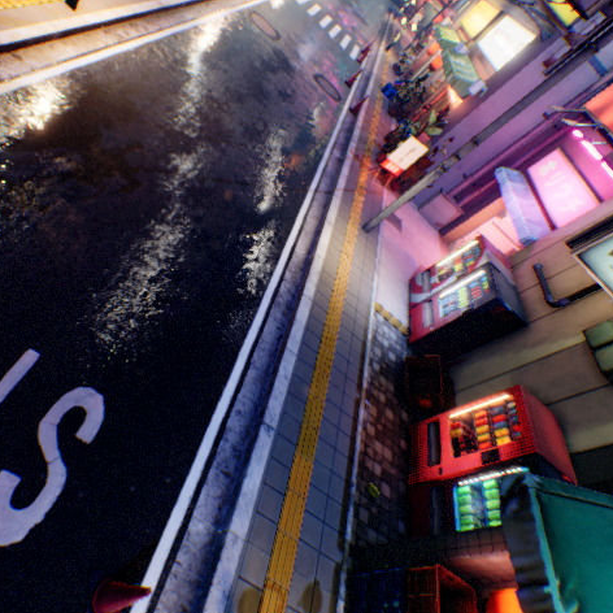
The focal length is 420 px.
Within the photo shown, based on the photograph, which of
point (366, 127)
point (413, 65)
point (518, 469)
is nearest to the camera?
point (518, 469)

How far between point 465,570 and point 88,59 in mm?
9772

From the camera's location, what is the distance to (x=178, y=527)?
177 inches

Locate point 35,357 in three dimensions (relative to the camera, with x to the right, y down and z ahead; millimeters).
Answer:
(-2921, 549, 4231)

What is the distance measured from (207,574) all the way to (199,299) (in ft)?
11.3

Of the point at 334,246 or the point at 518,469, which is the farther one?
the point at 334,246

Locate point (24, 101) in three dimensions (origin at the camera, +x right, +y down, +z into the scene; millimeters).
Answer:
(-4269, -3091, 5668)

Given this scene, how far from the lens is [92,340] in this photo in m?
4.75

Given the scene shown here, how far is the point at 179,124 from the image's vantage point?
8069 millimetres

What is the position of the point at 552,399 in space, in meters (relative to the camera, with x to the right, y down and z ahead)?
(3.85, 1.44, 7.18)

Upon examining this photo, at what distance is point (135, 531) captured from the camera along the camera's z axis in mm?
4181

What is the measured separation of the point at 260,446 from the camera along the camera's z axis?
17.9 feet

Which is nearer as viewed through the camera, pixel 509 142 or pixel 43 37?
pixel 43 37

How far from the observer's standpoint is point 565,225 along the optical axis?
30.8ft

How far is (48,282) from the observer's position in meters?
4.70

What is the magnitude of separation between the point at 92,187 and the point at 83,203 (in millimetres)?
382

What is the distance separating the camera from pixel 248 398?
594 cm

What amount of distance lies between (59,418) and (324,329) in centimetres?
454

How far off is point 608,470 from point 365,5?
3876 cm

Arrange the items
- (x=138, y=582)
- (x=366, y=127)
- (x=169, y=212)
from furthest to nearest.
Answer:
(x=366, y=127)
(x=169, y=212)
(x=138, y=582)

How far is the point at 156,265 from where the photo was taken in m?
5.94

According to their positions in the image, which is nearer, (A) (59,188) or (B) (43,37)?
(A) (59,188)

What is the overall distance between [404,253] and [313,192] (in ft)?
10.4
